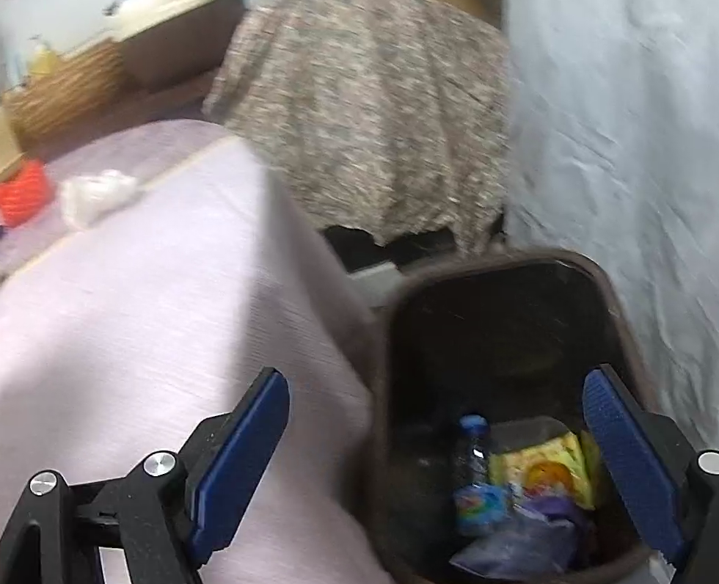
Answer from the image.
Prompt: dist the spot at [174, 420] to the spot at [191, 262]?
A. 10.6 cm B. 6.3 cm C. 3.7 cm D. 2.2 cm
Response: A. 10.6 cm

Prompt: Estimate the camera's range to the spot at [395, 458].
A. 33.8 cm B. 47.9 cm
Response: A. 33.8 cm

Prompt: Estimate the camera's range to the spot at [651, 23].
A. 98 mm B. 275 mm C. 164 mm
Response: B. 275 mm

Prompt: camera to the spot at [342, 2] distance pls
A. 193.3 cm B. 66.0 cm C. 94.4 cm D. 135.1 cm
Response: B. 66.0 cm

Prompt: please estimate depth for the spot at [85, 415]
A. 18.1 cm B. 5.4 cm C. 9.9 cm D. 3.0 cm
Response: A. 18.1 cm

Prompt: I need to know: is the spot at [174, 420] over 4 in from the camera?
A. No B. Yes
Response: B. Yes

